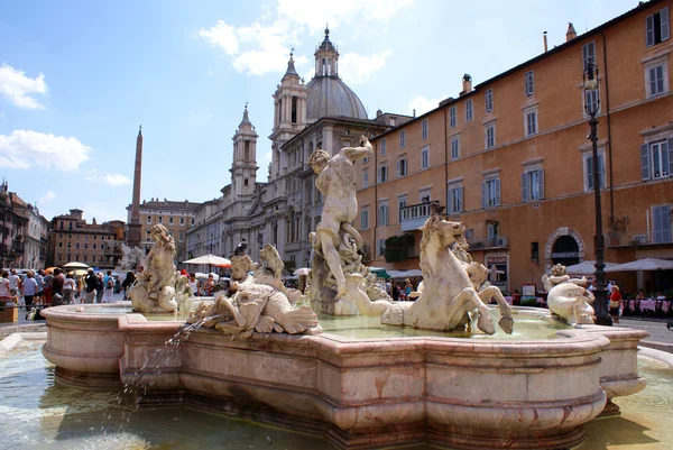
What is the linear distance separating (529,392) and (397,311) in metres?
1.95

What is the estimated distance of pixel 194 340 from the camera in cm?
485

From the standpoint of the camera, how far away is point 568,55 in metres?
26.3

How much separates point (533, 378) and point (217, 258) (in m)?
22.4

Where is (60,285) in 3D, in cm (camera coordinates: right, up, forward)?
(-758, -166, 1442)

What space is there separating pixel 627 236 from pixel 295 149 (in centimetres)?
4531

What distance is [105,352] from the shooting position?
17.8ft

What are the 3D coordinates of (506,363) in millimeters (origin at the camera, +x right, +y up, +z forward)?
(1165, -946, 3607)

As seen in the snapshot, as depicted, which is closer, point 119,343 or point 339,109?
point 119,343

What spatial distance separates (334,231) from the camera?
7730mm

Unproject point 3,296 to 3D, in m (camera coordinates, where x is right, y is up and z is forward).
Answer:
(-8.92, -1.93, 14.12)

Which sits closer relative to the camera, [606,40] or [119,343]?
[119,343]

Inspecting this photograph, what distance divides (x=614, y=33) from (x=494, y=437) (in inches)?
1018

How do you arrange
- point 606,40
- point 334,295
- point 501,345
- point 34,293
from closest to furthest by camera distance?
point 501,345
point 334,295
point 34,293
point 606,40

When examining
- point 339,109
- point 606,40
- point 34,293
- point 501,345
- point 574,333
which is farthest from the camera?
point 339,109

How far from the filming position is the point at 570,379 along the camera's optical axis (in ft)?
12.1

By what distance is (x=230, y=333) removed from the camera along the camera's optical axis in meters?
4.48

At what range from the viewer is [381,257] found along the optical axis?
134 feet

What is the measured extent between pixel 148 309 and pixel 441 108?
3145 cm

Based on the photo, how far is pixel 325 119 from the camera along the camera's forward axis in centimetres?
5391

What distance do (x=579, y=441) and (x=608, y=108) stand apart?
79.2 ft

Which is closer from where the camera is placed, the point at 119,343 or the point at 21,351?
the point at 119,343

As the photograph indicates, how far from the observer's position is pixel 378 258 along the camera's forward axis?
4144 cm
